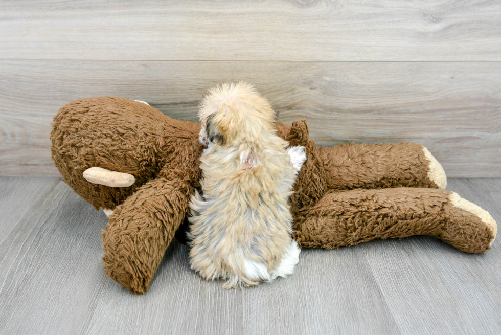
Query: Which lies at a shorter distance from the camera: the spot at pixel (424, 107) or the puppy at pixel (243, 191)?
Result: The puppy at pixel (243, 191).
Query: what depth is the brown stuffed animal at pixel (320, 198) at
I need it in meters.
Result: 0.641 meters.
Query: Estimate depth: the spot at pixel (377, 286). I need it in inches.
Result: 22.5 inches.
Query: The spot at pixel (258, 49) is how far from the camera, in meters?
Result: 0.678 meters.
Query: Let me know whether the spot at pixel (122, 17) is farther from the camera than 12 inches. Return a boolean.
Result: True
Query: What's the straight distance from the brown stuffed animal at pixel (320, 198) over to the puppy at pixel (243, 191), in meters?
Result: 0.136 meters.
